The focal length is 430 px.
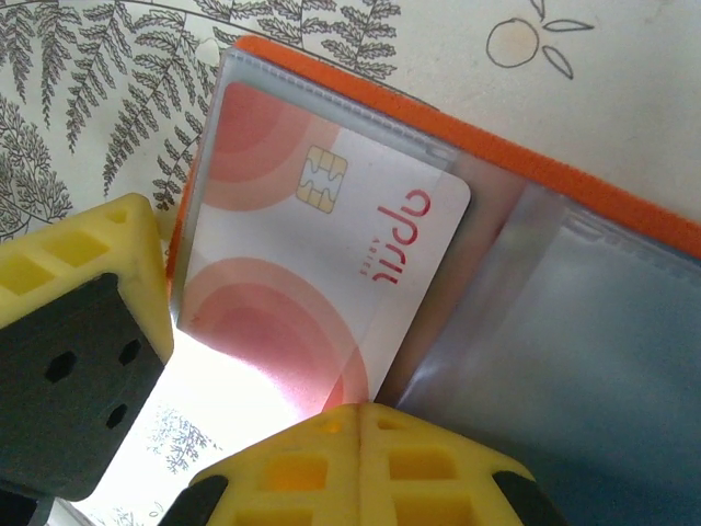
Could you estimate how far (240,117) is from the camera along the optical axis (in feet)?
0.311

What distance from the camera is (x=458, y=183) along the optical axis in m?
0.078

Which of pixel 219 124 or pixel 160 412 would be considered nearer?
pixel 219 124

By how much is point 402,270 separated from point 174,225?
66 mm

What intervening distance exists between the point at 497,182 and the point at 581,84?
0.020 m

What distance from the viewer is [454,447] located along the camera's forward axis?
7.0 cm

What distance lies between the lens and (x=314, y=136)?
0.088 metres

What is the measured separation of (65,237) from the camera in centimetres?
8.9

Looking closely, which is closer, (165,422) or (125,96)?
(125,96)

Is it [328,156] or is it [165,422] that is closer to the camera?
[328,156]

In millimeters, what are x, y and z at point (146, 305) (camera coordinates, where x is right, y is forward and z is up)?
(-44, 91, -9)

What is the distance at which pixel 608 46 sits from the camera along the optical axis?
0.221 feet

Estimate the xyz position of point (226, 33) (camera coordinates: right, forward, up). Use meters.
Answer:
(-0.029, 0.097, 0.052)

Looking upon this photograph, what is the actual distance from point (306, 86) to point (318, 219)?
0.028m

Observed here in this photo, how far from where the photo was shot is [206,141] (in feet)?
0.329

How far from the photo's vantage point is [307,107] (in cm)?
8.8

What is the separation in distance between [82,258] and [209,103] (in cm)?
4.6

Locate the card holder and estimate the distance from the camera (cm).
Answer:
[526,153], 7.4 cm
